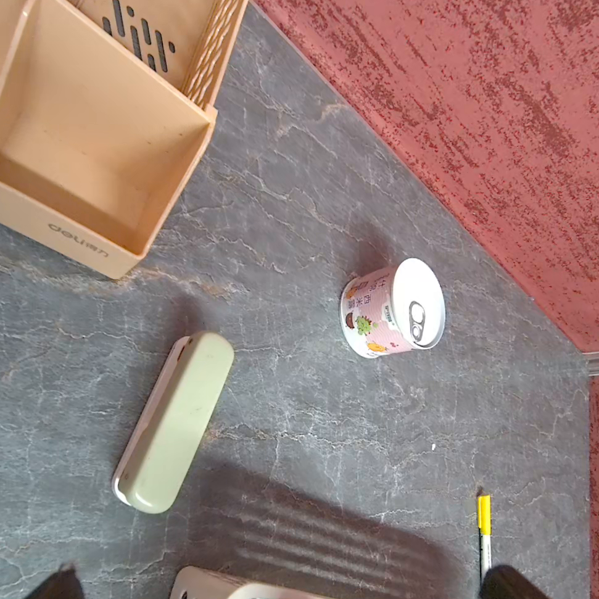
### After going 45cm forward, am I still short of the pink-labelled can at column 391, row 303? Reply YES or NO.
NO.

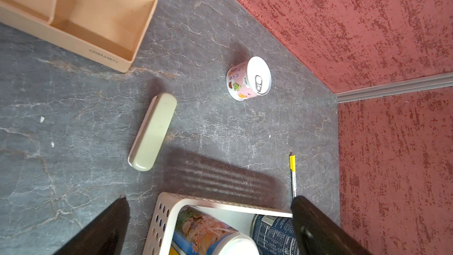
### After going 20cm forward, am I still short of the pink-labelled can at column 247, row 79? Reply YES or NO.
YES.

